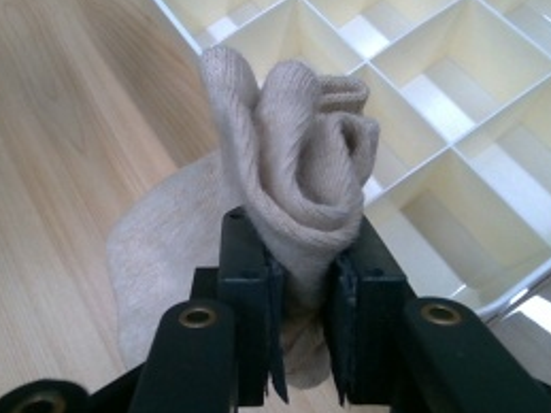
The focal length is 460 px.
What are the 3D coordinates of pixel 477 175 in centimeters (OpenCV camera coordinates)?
(8.5, -1.3, 19.9)

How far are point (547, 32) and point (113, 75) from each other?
0.870ft

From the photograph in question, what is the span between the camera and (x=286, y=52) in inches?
10.81

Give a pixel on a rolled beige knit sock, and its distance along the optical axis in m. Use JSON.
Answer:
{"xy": [301, 154], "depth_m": 0.086}

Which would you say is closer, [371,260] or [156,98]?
[371,260]

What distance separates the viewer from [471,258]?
0.23 metres

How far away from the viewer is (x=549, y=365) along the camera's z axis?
0.22 metres

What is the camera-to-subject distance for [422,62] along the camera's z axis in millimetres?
263

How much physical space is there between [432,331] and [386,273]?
0.039ft

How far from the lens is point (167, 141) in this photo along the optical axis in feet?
0.92

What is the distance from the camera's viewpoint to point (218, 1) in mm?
292

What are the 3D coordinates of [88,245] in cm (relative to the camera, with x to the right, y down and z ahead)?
(-10.9, 2.3, 26.2)

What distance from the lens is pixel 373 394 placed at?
0.08 meters

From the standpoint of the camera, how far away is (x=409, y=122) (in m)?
0.22

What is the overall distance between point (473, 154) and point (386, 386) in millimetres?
195

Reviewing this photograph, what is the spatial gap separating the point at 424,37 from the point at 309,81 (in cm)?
18.5

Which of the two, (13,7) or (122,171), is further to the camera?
(13,7)

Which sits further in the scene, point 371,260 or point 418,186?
point 418,186
